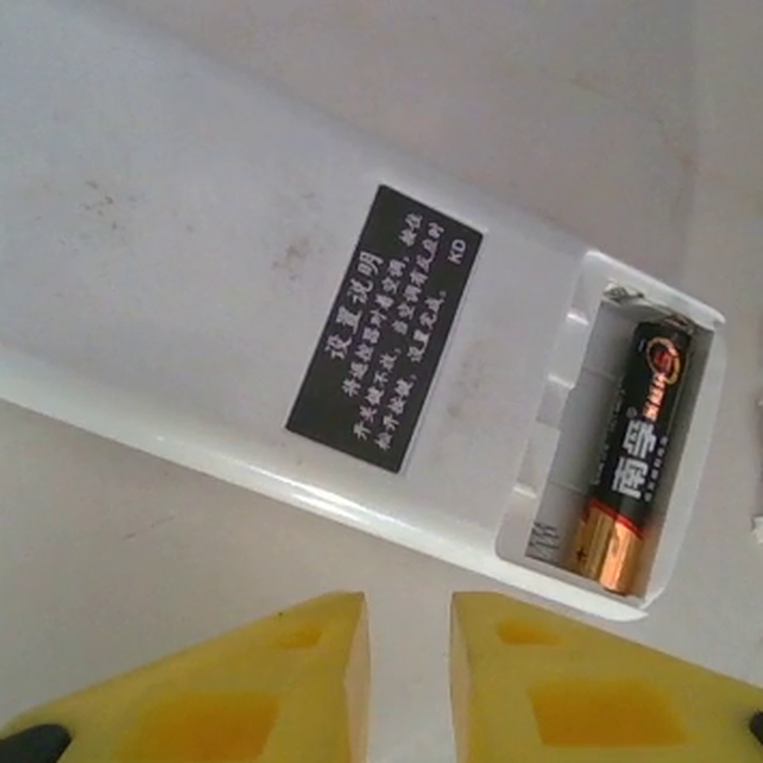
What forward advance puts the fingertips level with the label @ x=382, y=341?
1.4 inches
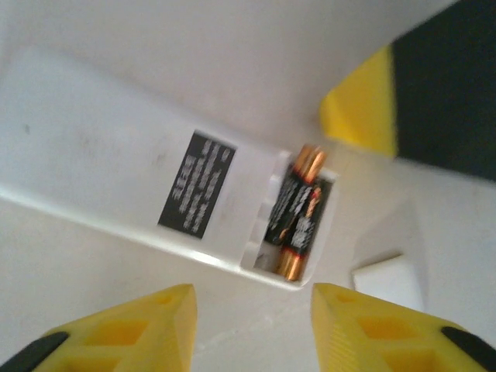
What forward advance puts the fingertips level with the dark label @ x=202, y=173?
1.4 inches
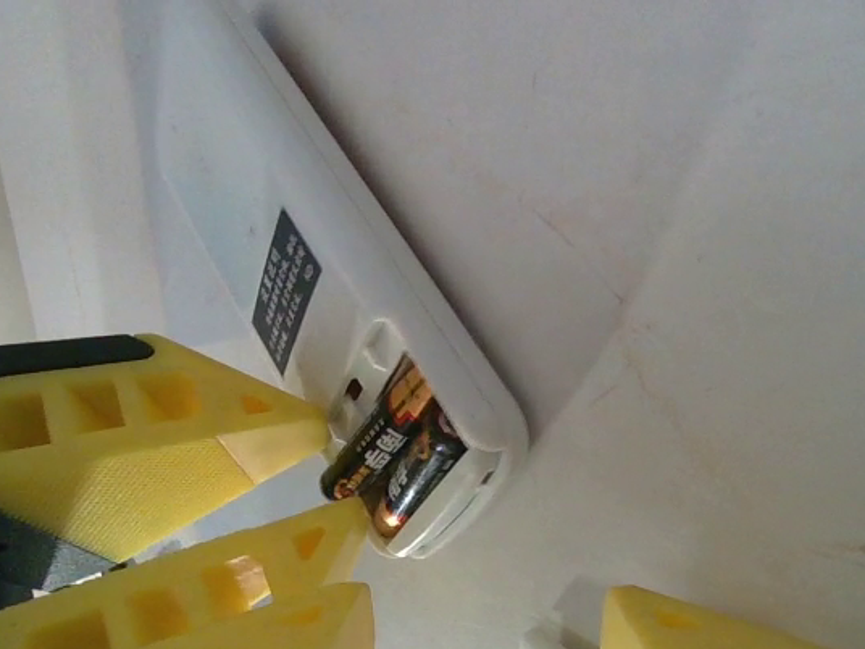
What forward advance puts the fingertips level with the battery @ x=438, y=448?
1.0 inches
